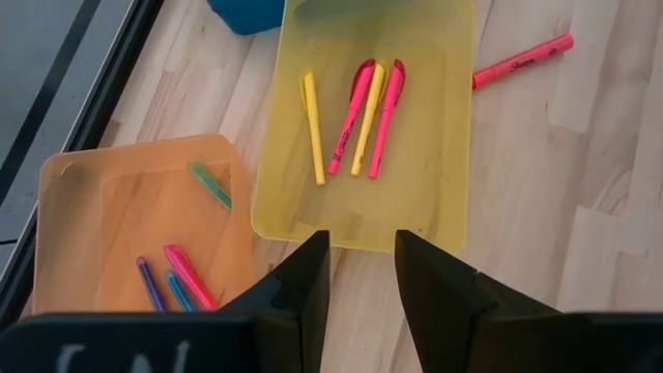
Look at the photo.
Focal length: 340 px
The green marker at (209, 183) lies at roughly 367 millimetres from the camera.
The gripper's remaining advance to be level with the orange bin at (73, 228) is 211 millimetres.
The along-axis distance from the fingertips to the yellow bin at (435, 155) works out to 258 millimetres.
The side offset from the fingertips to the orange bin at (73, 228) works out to 281 millimetres left.
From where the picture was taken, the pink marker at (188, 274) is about 345 millimetres away.
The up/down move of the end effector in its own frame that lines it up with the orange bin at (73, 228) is 99 millimetres down.
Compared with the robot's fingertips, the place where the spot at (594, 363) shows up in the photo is lower.
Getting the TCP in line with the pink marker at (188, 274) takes 162 millimetres left and 144 millimetres down.
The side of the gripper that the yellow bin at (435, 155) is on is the right.
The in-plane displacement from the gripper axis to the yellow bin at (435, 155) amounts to 99 millimetres right and 34 millimetres down.
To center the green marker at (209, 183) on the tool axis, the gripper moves 148 millimetres left and 64 millimetres down.
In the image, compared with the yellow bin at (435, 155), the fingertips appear lower.
